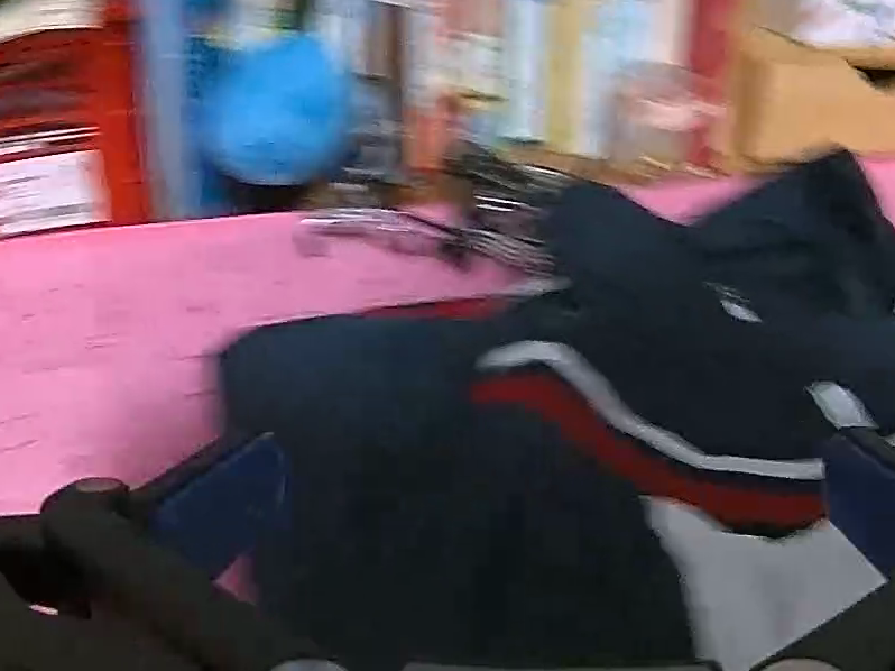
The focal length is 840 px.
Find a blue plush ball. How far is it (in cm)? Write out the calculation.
Position in the image: (277, 101)
Edges: (276, 40), (276, 184)
Size in pixels = 184 - 40 = 144 px
True size: about 6.8 cm
Depth = focal length * true size / size in pixels = 840 * 6.8 / 144 = 39.7 cm
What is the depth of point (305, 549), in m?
0.217
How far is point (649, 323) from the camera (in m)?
0.321
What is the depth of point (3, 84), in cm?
35.4
